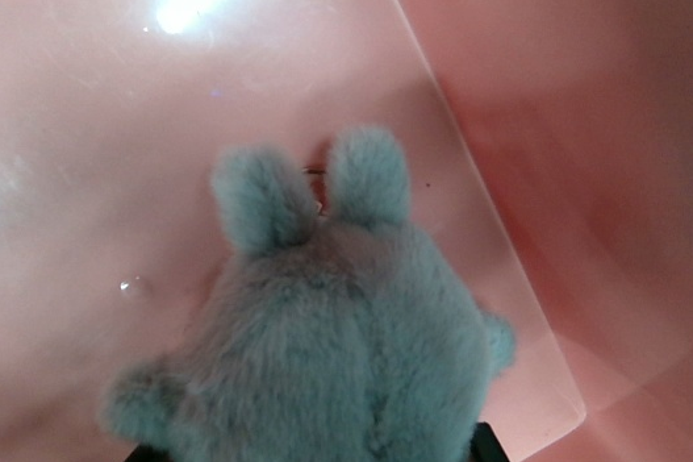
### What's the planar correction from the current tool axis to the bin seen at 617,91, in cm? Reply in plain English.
Adjust 5.2 cm right and 9.4 cm up.

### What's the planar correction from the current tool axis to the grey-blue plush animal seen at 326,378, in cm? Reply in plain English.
Adjust 0.4 cm right and 3.6 cm up.

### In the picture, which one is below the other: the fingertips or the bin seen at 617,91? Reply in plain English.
The fingertips appear below the bin seen at 617,91 in the picture.

